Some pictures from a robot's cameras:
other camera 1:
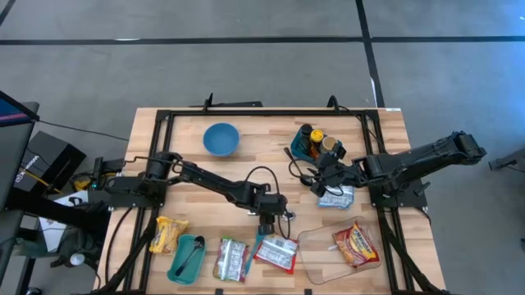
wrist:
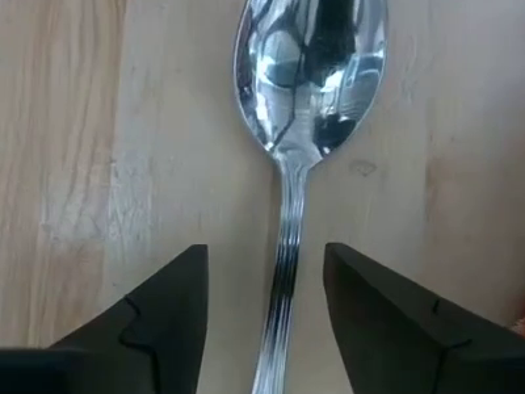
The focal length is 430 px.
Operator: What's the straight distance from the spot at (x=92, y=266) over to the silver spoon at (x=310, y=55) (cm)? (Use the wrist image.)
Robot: Around 7.8cm.
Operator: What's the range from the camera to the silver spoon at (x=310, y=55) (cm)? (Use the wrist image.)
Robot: Around 10.2cm.
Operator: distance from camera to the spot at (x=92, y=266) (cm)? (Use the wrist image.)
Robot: Around 11.2cm.
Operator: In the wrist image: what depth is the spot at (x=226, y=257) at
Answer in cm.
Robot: Around 11.6cm.
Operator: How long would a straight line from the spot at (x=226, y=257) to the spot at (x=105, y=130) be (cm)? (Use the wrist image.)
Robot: Around 4.8cm.
